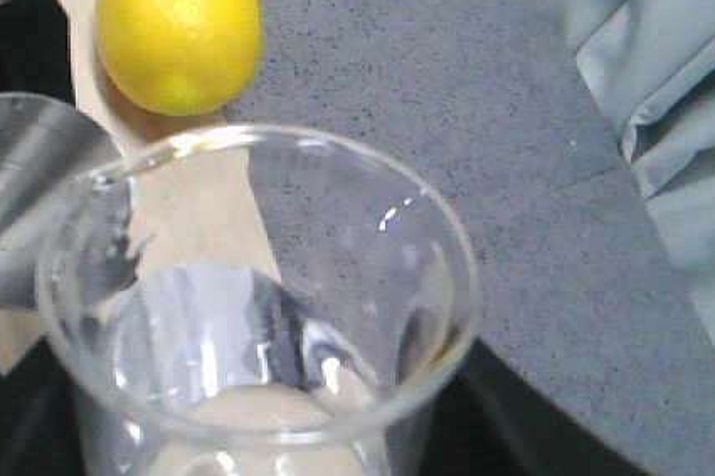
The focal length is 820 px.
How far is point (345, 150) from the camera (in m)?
0.104
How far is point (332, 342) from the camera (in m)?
0.123
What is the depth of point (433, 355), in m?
0.099
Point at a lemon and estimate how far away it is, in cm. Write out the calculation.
Location: (179, 19)
Opposite edges: (95, 19), (261, 19)
Size in pixels = 261 − 95 = 166 px
True size ≈ 6.3 cm
Distance from the camera = focal length × true size ÷ size in pixels = 820 × 6.3 ÷ 166 = 31.1 cm
